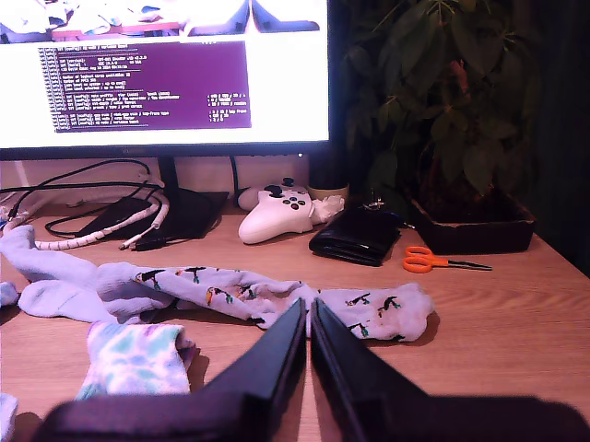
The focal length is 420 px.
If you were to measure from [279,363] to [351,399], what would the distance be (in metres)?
0.020

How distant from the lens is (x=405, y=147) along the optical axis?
1.870 feet

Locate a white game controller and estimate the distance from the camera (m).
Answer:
(277,211), 0.549 m

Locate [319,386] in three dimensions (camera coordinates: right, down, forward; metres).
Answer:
(0.005, 0.042, 0.107)

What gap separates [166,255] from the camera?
1.735ft

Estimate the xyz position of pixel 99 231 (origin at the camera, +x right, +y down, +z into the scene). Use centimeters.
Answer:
(-27.7, 1.1, 57.5)

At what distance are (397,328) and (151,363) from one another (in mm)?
196

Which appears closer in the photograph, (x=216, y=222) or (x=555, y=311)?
(x=555, y=311)

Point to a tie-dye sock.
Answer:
[134, 359]

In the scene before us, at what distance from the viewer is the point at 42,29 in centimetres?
53.1

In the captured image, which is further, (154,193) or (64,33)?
(154,193)

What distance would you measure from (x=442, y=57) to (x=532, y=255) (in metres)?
0.254

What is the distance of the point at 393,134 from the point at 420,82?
86 millimetres

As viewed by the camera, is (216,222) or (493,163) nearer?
(493,163)

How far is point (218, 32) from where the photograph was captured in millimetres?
518

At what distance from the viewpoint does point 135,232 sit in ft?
1.911

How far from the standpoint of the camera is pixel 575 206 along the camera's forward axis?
628mm

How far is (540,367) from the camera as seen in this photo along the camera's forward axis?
32.2 centimetres

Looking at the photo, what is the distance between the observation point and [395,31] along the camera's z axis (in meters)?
0.501
